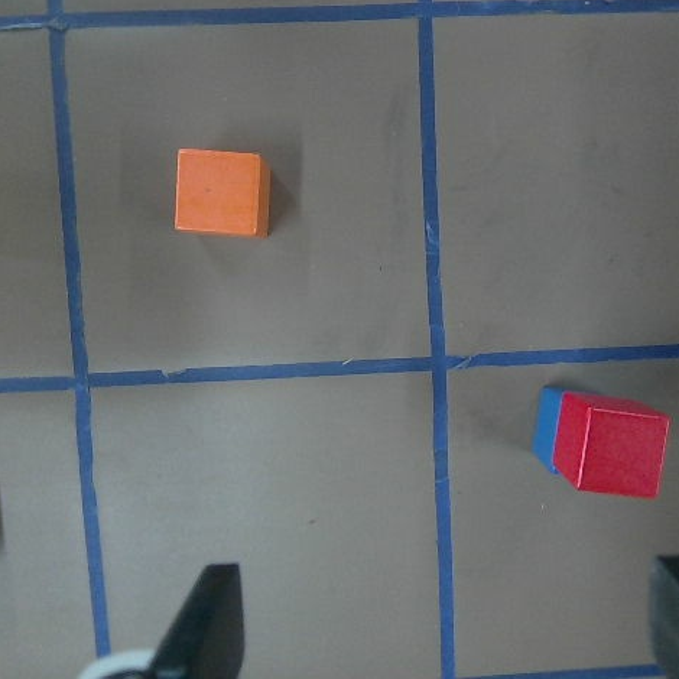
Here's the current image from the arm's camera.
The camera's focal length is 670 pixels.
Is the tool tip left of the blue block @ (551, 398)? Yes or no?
Yes
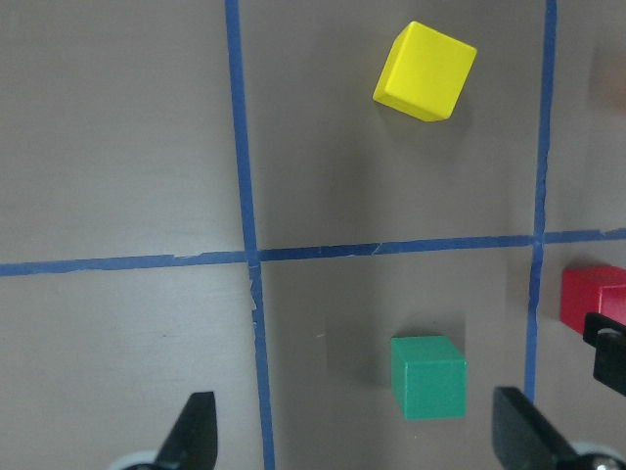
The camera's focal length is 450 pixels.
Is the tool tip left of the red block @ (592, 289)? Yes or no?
Yes
